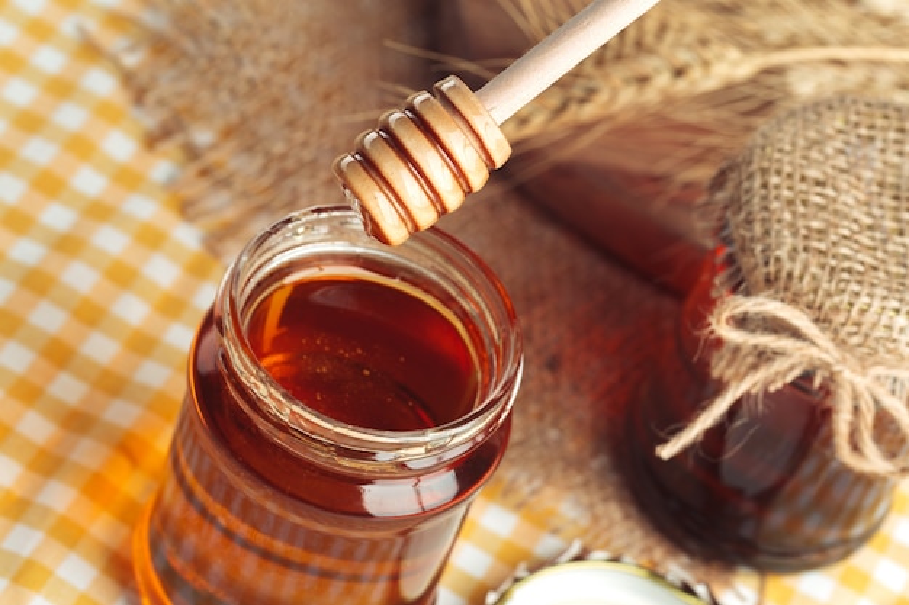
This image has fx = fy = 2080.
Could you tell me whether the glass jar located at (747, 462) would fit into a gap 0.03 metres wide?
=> no
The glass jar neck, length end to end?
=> 0.066 metres
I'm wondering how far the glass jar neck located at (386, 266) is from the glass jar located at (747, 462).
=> 0.106 metres
